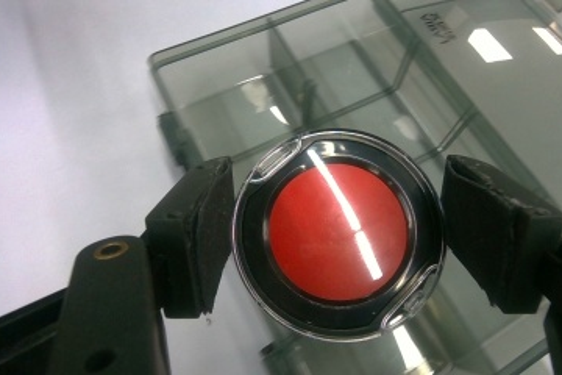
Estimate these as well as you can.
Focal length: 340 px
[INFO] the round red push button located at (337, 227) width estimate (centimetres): 4
